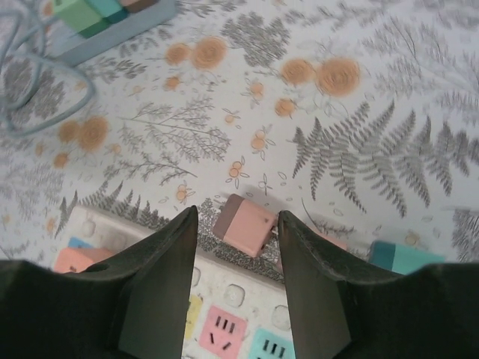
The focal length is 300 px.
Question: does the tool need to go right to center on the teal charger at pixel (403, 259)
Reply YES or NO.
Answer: YES

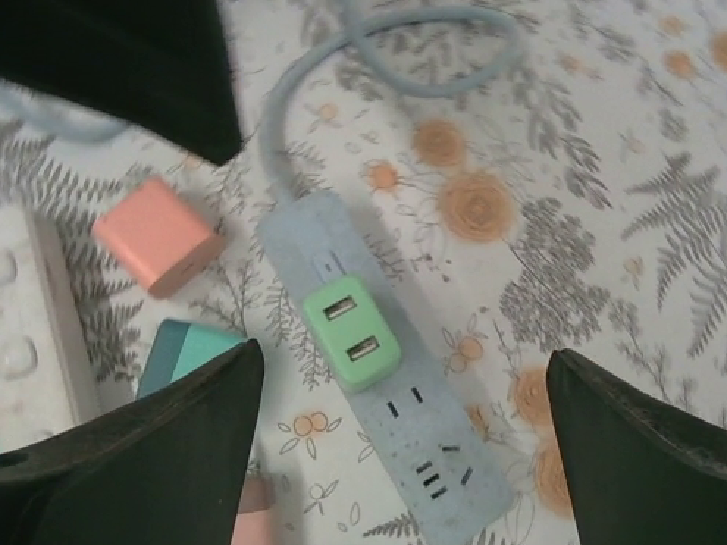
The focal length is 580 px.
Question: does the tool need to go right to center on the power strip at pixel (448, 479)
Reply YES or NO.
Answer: YES

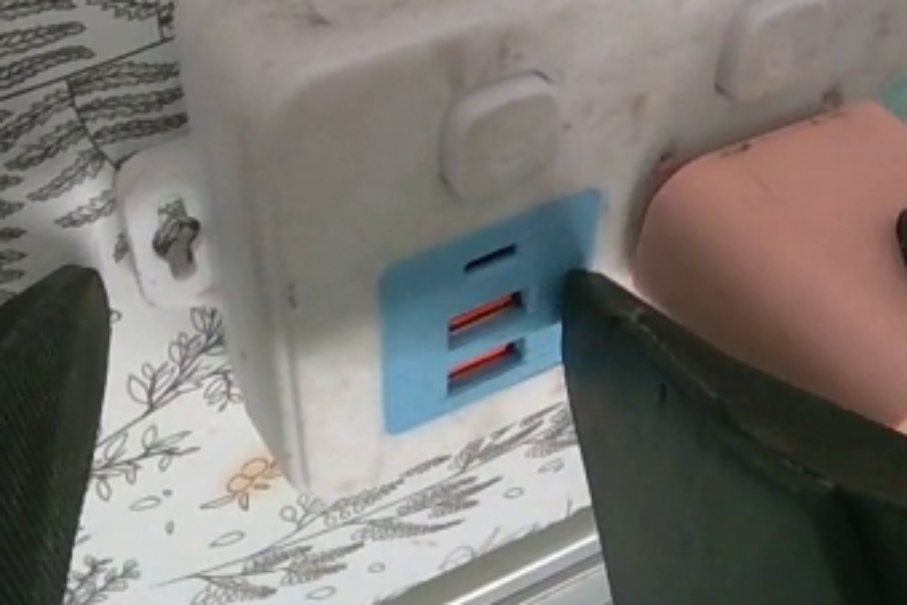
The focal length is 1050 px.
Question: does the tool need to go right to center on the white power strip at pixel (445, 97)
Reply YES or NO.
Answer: YES

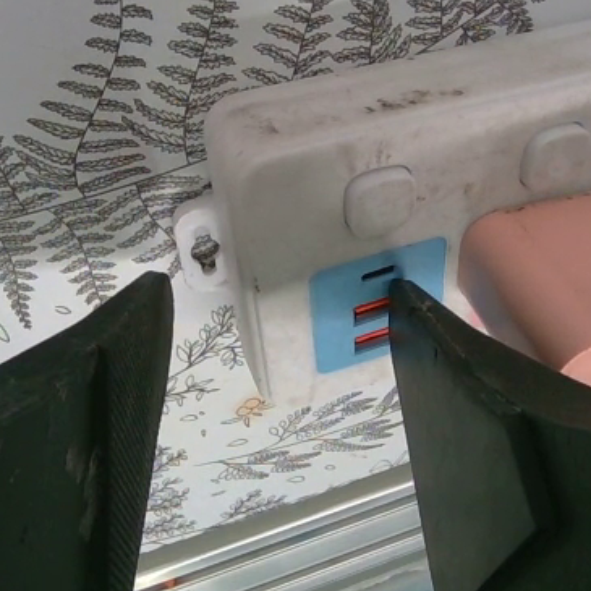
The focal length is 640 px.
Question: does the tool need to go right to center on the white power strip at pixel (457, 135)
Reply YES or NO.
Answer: YES

